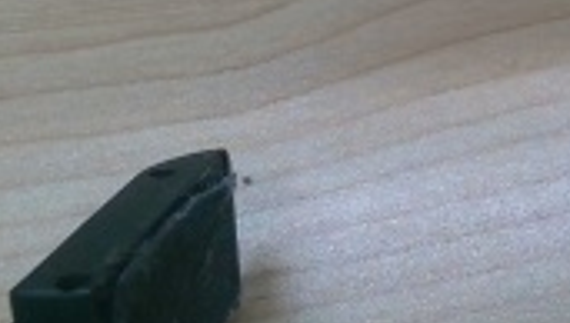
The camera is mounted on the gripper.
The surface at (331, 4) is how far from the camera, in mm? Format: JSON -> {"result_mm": 131}
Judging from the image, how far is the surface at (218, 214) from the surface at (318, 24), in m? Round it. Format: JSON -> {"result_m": 0.05}
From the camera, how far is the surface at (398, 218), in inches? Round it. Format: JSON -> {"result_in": 4}
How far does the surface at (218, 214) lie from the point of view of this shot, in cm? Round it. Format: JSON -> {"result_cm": 9}
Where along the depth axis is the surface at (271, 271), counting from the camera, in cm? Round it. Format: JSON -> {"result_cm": 11}
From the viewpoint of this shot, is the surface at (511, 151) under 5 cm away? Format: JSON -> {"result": false}
